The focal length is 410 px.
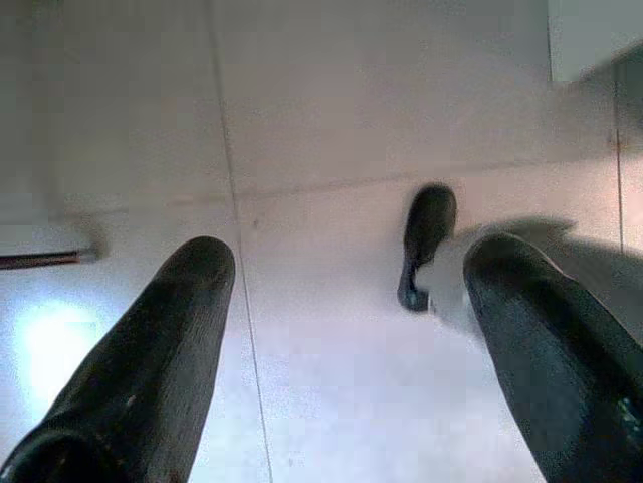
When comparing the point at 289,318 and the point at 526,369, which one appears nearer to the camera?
the point at 526,369

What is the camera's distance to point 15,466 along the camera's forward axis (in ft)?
0.206

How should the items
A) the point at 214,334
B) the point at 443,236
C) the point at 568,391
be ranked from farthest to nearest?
1. the point at 443,236
2. the point at 214,334
3. the point at 568,391

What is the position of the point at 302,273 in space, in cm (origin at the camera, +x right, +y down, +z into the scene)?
(-3.3, 5.0, 62.2)

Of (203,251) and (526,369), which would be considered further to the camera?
(203,251)

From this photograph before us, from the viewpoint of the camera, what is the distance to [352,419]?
0.652 meters

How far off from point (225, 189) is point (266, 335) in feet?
0.765

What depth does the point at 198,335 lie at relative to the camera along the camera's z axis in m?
0.073

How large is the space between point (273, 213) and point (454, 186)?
266 mm

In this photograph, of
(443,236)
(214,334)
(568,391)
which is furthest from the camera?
(443,236)

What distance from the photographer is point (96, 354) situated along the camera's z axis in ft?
0.204

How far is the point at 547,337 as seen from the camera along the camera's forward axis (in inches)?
2.74

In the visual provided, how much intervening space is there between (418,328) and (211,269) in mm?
573

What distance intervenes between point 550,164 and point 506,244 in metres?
0.572

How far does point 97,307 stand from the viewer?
64.9cm

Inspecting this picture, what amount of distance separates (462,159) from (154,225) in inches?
18.50

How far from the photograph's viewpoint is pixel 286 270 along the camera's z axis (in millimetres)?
622

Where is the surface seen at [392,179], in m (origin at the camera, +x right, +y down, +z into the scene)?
(0.099, -0.089, 0.600)

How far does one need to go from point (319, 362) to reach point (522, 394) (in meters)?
0.589

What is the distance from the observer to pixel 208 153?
0.603 meters

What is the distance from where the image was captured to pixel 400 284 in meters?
0.606

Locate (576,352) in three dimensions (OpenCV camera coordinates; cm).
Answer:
(3.9, 1.8, 6.4)
